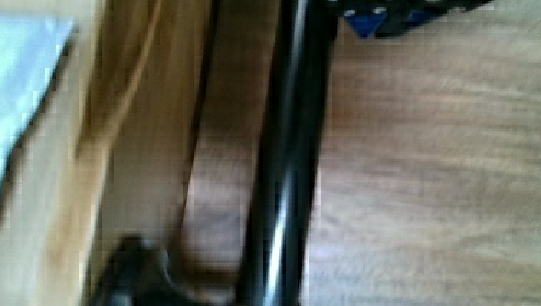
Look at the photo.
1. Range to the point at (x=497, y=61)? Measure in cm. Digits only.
22
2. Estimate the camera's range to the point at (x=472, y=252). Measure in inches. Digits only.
8
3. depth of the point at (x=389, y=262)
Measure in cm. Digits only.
21
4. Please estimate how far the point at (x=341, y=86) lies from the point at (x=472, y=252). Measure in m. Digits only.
0.10
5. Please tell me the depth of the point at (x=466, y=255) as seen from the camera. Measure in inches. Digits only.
8
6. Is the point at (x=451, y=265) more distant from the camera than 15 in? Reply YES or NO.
NO
